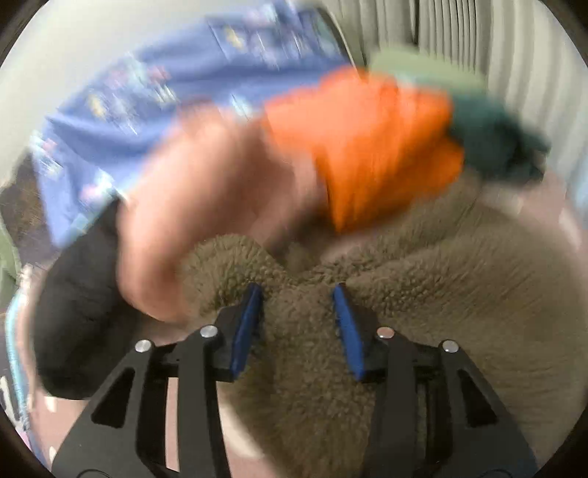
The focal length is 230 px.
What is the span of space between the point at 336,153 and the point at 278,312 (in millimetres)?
164

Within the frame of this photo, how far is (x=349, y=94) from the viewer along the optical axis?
0.930 feet

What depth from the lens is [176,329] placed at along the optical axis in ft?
0.641

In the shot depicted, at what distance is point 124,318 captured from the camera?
0.174 metres

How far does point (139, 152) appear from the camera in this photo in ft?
2.073

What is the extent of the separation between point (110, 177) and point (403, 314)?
3.031 feet

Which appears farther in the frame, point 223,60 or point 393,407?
point 223,60

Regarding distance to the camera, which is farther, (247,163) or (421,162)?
(421,162)

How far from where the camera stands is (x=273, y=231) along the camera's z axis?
19.5cm

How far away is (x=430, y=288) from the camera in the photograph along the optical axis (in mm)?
116

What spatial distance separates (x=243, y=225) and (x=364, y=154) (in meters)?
0.132

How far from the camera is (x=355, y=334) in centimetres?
7.6

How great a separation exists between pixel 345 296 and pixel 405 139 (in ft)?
0.593

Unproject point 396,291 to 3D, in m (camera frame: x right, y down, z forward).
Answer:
(0.057, 0.032, 0.118)

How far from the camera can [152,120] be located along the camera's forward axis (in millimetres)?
619

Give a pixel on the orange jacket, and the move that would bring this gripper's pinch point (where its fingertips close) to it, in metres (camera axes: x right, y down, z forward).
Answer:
(371,147), offset (0.075, -0.120, 0.072)

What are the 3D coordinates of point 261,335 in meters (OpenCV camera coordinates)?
(-0.016, 0.049, 0.102)

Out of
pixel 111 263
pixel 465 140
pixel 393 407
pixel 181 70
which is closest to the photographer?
pixel 393 407
